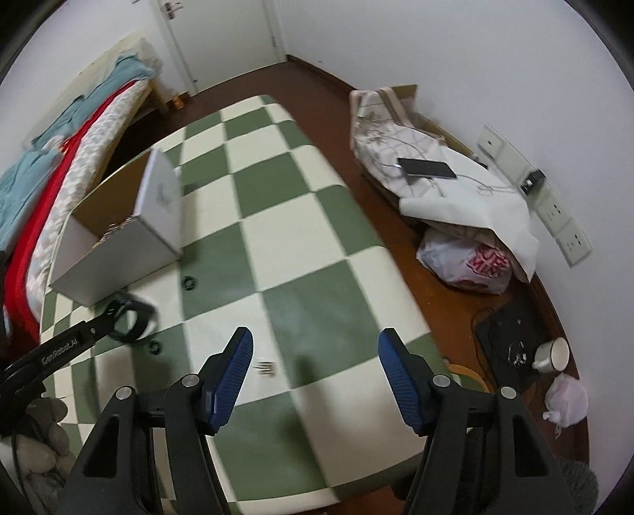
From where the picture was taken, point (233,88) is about 144.2 cm away.
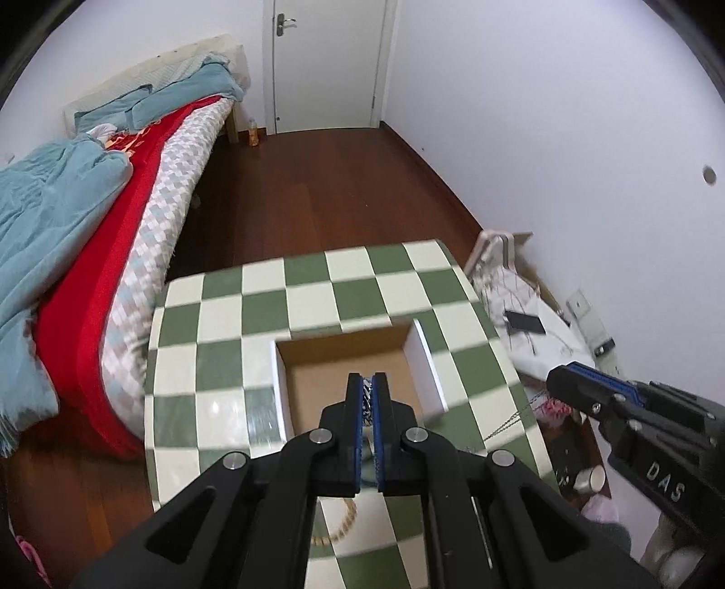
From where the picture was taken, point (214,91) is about 108.1 cm away.
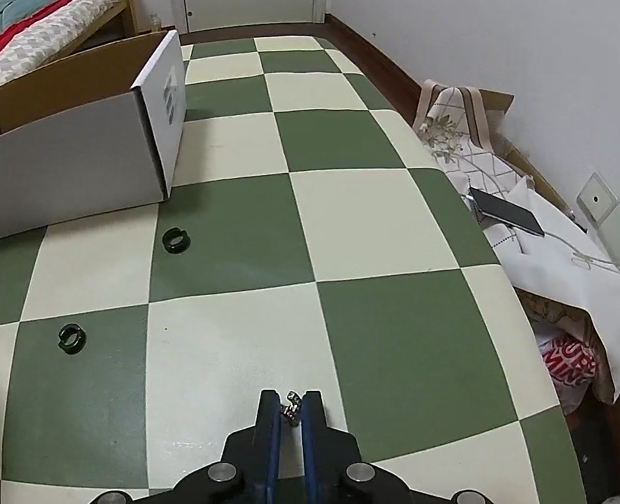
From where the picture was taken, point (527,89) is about 68.0 cm away.
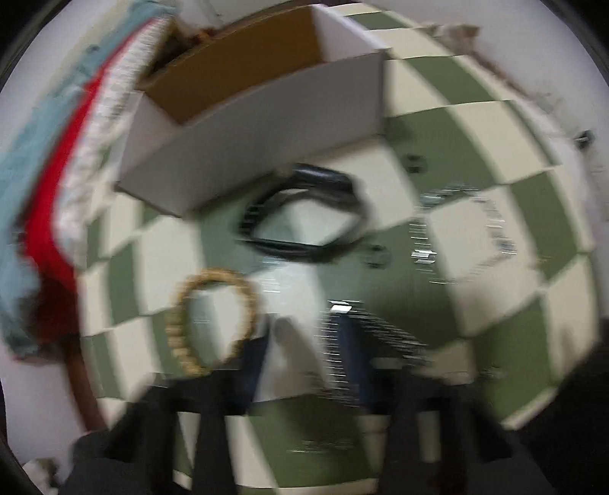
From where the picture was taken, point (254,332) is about 13.3 cm away.
